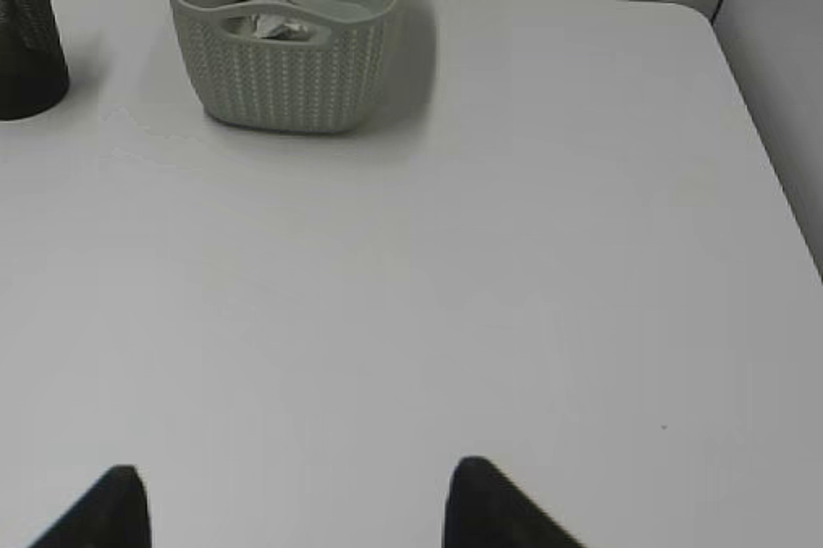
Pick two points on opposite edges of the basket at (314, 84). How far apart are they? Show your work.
Physical size ≈ 12.7 cm
Opposite edges: (186, 66), (385, 66)
Apparent size = 385 - 186 = 199 px
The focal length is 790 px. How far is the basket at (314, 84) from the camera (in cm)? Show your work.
Distance = focal length · physical size / apparent size = 790 · 12.7 / 199 = 50.4 cm
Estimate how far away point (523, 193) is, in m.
0.497
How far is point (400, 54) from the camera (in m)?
0.594
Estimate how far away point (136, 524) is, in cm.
11.0
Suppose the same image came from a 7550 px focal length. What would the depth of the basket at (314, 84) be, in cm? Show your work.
Distance = focal length · physical size / apparent size = 7550 · 12.7 / 199 = 481.8 cm
